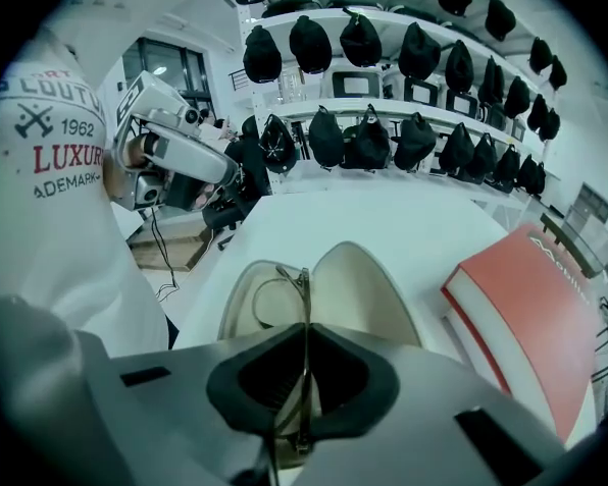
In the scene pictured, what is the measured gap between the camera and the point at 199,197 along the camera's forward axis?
0.159m

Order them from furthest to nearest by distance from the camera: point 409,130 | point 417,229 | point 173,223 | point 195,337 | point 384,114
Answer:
point 173,223
point 384,114
point 409,130
point 417,229
point 195,337

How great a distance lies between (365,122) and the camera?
19.81 inches

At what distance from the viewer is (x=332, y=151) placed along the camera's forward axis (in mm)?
567

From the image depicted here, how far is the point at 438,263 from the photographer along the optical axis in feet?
0.565

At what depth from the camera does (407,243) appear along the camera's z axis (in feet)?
0.696

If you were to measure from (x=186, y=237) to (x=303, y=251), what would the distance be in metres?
1.763

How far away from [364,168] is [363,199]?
1.434 ft

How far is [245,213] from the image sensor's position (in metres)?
1.056

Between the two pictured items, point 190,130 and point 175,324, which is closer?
point 190,130

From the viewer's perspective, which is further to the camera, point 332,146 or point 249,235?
point 332,146

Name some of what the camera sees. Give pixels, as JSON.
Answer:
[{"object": "glasses", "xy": [287, 285]}, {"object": "case", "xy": [358, 285]}]

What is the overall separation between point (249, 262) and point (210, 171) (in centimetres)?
14.3

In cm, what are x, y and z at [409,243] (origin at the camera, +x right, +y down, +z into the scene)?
(16.5, -0.1, 21.1)

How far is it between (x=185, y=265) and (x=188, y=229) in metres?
0.554

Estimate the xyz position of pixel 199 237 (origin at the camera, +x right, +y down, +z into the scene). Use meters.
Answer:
(-1.079, -0.056, 1.432)

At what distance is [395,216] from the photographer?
0.883 ft

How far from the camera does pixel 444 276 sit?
154 millimetres
